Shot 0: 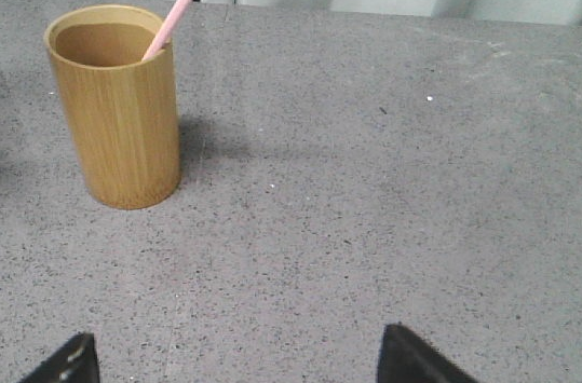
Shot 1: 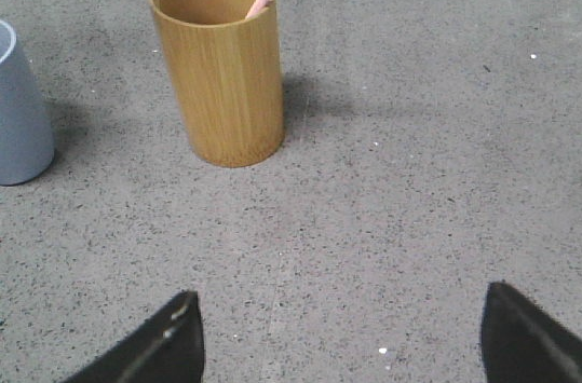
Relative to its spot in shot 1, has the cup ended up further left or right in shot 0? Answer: Left
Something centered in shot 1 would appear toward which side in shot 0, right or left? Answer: Left
